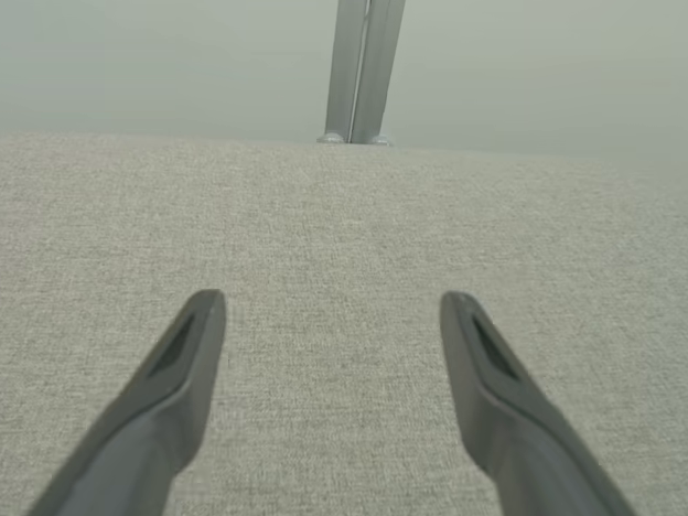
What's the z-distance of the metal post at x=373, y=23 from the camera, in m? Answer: Around 0.617 m
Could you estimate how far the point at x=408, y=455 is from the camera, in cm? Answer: Around 17.5 cm
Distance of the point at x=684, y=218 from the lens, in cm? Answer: Around 33.4 cm
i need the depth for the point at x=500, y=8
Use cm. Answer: Around 62.3 cm
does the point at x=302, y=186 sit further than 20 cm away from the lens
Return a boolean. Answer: True
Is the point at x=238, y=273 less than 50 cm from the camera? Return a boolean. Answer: True
